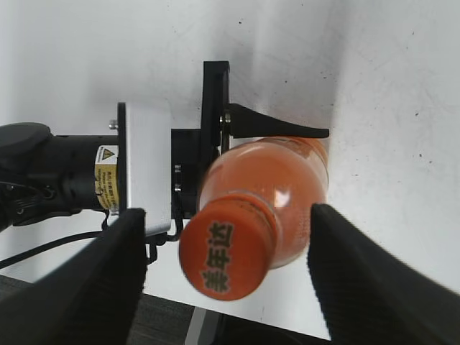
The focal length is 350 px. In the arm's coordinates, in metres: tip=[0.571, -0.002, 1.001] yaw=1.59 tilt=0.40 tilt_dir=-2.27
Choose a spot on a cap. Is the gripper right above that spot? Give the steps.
Cap: at (227, 255)
Going straight down, the gripper lands at: (228, 233)
Gap right in the image ~ 0.004 m
Gap up in the image ~ -0.001 m
Image right, in the arm's axes = (cos(yaw), sin(yaw)) = (cos(1.59), sin(1.59)) = (-0.019, 1.000)
Image up, in the arm's axes = (-sin(yaw), cos(yaw)) = (-1.000, -0.019)
Move = gap right * image right + gap up * image up = 0.004 * (-0.019, 1.000) + (-0.001) * (-1.000, -0.019) = (0.001, 0.004) m
New position = tip + move = (0.571, -0.002) + (0.001, 0.004) = (0.572, 0.002) m
Distance to move = sqrt(0.001**2 + 0.004**2) = 0.004 m
Lined up (within 0.02 m)? 0.004 < 0.02, so yes
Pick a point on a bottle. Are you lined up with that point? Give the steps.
Bottle: at (280, 183)
Going straight down, the gripper lands at: (228, 233)
Gap right in the image ~ 0.013 m
Gap up in the image ~ 0.011 m
Image right, in the arm's axes = (cos(yaw), sin(yaw)) = (cos(1.59), sin(1.59)) = (-0.019, 1.000)
Image up, in the arm's axes = (-sin(yaw), cos(yaw)) = (-1.000, -0.019)
Move = gap right * image right + gap up * image up = 0.013 * (-0.019, 1.000) + 0.011 * (-1.000, -0.019) = (-0.011, 0.013) m
New position = tip + move = (0.571, -0.002) + (-0.011, 0.013) = (0.560, 0.011) m
Distance to move = sqrt((-0.011)**2 + 0.013**2) = 0.017 m
Lined up (within 0.02 m)? 0.017 < 0.02, so yes
